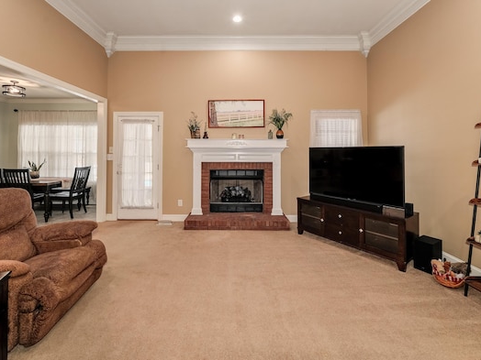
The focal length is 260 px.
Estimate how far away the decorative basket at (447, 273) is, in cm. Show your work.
Edges: (431, 260), (461, 286)
Actual span ≈ 38.5 cm
Span in pixels = √((461 − 431)² + (286 − 260)²) = 40 px
Distance = focal length × actual span ÷ span in pixels = 260 × 38.5 ÷ 40 = 250.2 cm
